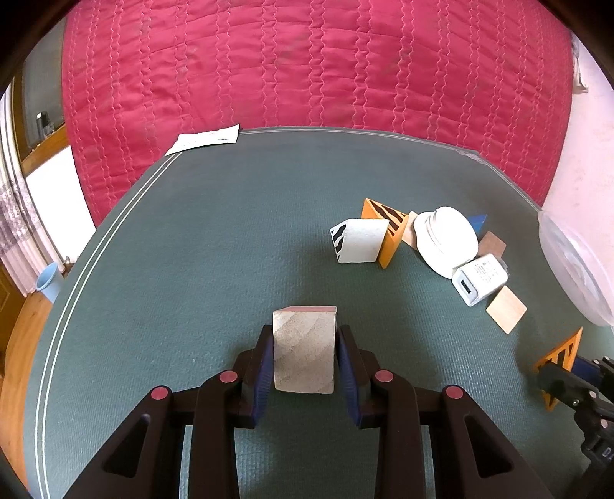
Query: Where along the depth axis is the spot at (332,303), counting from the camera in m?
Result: 0.156 metres
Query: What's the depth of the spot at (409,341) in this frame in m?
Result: 0.136 metres
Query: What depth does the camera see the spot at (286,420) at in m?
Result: 0.104 metres
